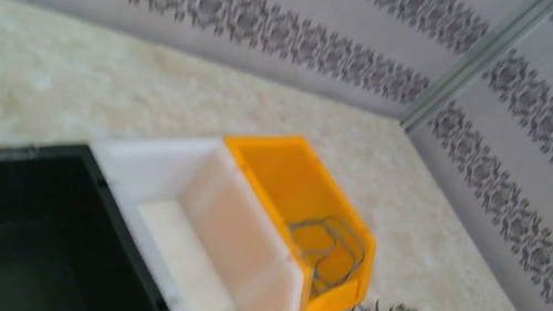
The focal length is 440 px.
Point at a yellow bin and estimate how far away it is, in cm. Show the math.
Position in the image: (330, 240)
Edges: (280, 137), (343, 310)
Apparent size = √((343 - 280)² + (310 - 137)²) = 184 px
True size ≈ 18.1 cm
Depth = focal length · true size / apparent size = 440 · 18.1 / 184 = 43.3 cm
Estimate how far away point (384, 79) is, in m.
0.792
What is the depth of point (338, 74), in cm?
73.9
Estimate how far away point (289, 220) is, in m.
0.486
